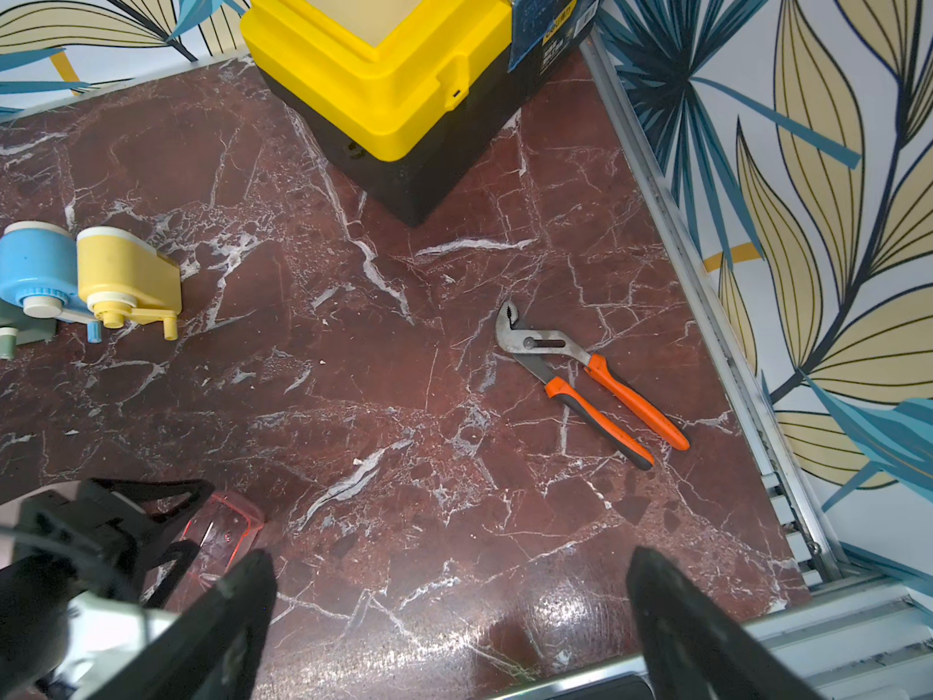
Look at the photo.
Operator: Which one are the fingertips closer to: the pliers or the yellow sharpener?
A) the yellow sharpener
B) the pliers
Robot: B
